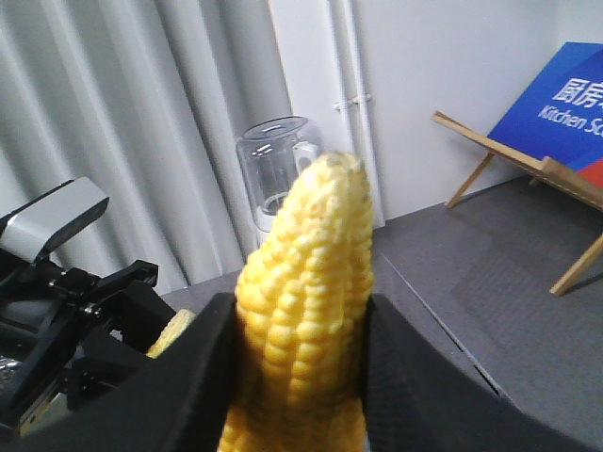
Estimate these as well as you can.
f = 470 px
- Measure how far the spot at column 352, row 414 and the spot at column 435, row 159 are from each other. Report lengths in centimeters. Just the number.
= 116.3
- From this vantage point, how far off is the spot at column 212, row 239, in centimeters? Just the number.
= 115.8
- The spot at column 435, row 159 is how far from the camera, in centimeters? Just the number.
= 120.7
- From the camera, how far is the spot at column 592, row 309, in centimeters? Just the number.
= 79.1
- closer to camera: the spot at column 548, row 234 or the spot at column 377, row 317?
= spot at column 377, row 317
- please estimate depth for the spot at column 360, row 365
Report lengths in centimeters. Just the number.
= 10.7
